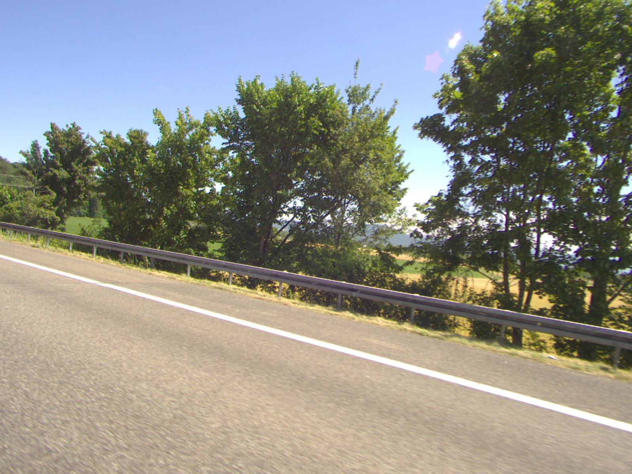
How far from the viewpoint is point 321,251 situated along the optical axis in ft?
46.3

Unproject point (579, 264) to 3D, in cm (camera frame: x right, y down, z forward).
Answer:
(696, 70, 1024)

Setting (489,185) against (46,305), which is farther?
(489,185)

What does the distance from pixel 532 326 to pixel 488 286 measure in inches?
198

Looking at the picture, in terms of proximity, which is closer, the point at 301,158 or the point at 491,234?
the point at 491,234

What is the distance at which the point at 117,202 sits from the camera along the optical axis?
21.8 metres

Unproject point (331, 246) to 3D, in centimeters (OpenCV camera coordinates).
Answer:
(56, 33, 1425)

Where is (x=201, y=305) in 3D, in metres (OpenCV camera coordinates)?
(-2.54, 1.48, 8.62)

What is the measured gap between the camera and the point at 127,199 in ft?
69.3

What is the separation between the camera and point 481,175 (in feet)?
39.4

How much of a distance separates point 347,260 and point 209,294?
5.16 metres

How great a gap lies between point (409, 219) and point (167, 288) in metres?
9.25

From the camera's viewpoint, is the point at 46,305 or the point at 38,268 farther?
the point at 38,268

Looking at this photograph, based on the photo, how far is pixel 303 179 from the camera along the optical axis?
18106mm

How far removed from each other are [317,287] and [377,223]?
516 centimetres

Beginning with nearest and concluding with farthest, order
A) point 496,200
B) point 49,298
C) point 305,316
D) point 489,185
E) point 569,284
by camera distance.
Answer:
point 49,298 → point 305,316 → point 569,284 → point 496,200 → point 489,185

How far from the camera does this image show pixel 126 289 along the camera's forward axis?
951 cm

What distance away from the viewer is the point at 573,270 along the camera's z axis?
1145 centimetres

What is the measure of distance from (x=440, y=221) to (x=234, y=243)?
8386mm

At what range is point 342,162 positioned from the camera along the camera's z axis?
45.1 feet

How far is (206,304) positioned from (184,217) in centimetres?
1258

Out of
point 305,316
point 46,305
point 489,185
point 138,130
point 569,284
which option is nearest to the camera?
point 46,305

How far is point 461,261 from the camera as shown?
1232cm
